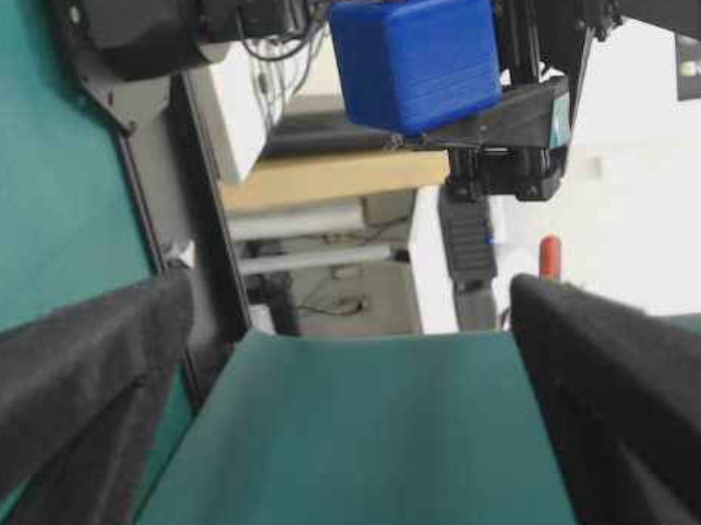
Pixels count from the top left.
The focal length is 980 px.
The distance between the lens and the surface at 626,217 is 213 centimetres.
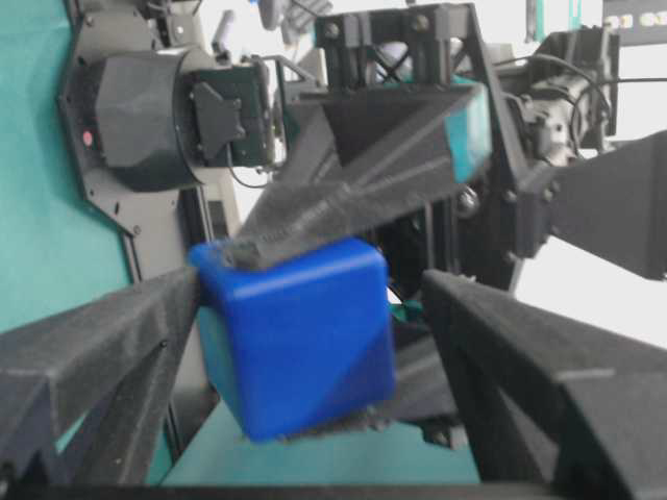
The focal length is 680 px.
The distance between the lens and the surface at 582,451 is 8 centimetres.
